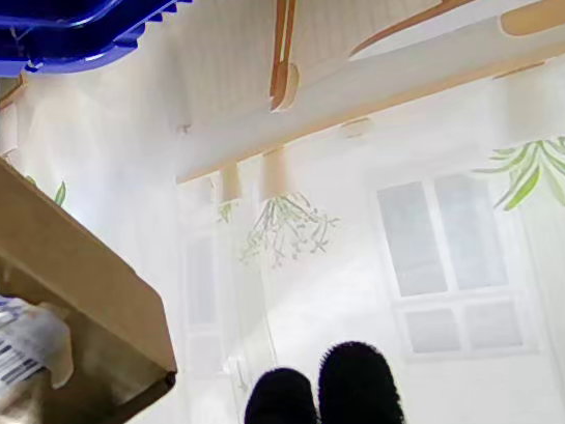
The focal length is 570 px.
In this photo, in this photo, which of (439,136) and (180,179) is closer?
(439,136)

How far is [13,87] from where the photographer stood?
0.709 metres

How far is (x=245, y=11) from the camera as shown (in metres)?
0.631

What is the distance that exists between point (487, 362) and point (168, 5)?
39.9cm

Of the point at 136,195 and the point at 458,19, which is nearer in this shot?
the point at 458,19

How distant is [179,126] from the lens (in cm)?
65.8

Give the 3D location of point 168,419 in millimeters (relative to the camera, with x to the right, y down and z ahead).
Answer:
(-125, 229, 613)

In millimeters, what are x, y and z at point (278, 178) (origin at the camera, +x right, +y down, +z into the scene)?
(-7, -33, 579)

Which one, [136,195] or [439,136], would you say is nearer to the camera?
[439,136]

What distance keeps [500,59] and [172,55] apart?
0.340 meters

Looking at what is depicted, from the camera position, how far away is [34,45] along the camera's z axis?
244mm

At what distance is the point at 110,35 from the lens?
0.254 meters

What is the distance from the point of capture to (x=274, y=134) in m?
0.589

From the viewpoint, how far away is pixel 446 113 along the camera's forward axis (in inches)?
20.17

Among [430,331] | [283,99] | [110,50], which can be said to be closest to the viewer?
[110,50]

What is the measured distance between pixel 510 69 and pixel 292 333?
11.16 inches

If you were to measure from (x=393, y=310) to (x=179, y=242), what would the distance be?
9.39 inches

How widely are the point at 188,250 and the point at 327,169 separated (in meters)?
0.180

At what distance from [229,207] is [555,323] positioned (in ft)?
0.963

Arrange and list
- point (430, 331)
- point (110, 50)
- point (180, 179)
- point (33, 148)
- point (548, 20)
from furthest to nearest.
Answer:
point (33, 148) → point (180, 179) → point (430, 331) → point (548, 20) → point (110, 50)

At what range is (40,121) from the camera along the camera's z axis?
0.688 metres

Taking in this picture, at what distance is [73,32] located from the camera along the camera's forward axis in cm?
25.4

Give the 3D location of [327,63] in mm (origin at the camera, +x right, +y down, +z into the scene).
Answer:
(38, -140, 569)
